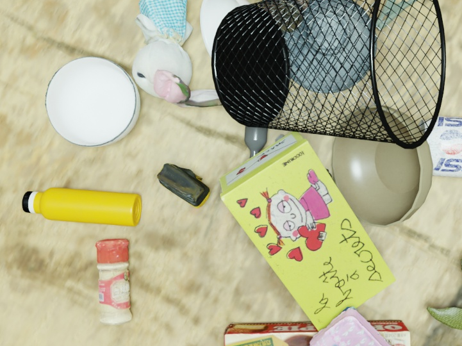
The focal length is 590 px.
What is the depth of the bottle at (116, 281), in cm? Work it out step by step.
Opposite edges: (112, 238), (116, 324)
True size: about 11.2 cm
Apparent size = sqrt((116 - 112)^2 + (324 - 238)^2) = 86 px
Distance from the camera = focal length * true size / apparent size = 590 * 11.2 / 86 = 76.8 cm
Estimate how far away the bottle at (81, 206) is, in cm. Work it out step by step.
Opposite edges: (22, 201), (141, 210)
True size: about 15.5 cm
Apparent size = sqrt((141 - 22)^2 + (210 - 201)^2) = 119 px
Distance from the camera = focal length * true size / apparent size = 590 * 15.5 / 119 = 76.8 cm
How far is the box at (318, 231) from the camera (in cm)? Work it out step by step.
Opposite edges: (257, 153), (358, 306)
True size: about 22.5 cm
Apparent size = sqrt((358 - 257)^2 + (306 - 153)^2) = 183 px
Distance from the camera = focal length * true size / apparent size = 590 * 22.5 / 183 = 72.5 cm
